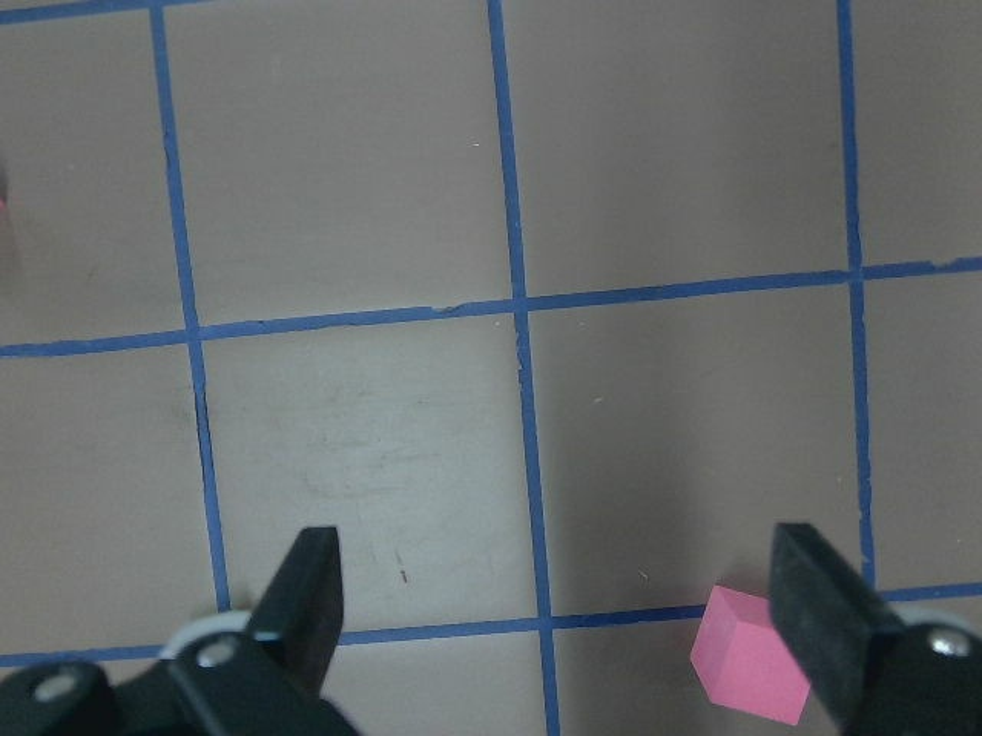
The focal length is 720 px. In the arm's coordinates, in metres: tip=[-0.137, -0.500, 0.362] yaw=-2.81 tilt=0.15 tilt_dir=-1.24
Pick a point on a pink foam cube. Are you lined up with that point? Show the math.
Pink foam cube: pixel (748, 673)
Going straight down, the gripper lands at: (531, 391)
Error right in the image ≈ 0.140 m
Error up in the image ≈ -0.184 m
Image right, in the arm's axes = (cos(yaw), sin(yaw)) = (cos(-2.81), sin(-2.81)) = (-0.946, -0.326)
Image up, in the arm's axes = (-sin(yaw), cos(yaw)) = (0.326, -0.946)
Move = error right × image right + error up × image up = 0.140 × (-0.946, -0.326) + (-0.184) × (0.326, -0.946) = (-0.192, 0.128) m
Goal = tip + move = (-0.137, -0.500) + (-0.192, 0.128) = (-0.329, -0.372) m
Length of the move = √((-0.192)² + 0.128²) = 0.231 m
Lined up (within 0.02 m)? 0.231 ≥ 0.02, so no
